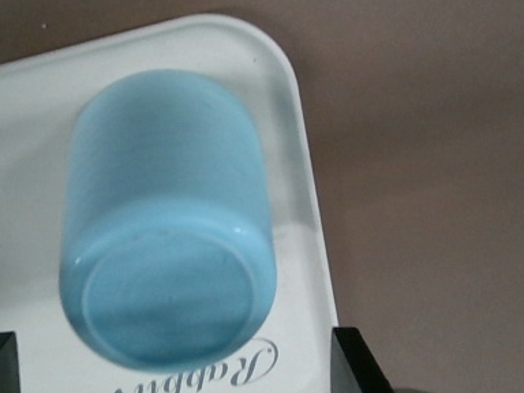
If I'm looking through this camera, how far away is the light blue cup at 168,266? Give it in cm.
13.0 cm

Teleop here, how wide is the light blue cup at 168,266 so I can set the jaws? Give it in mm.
55 mm

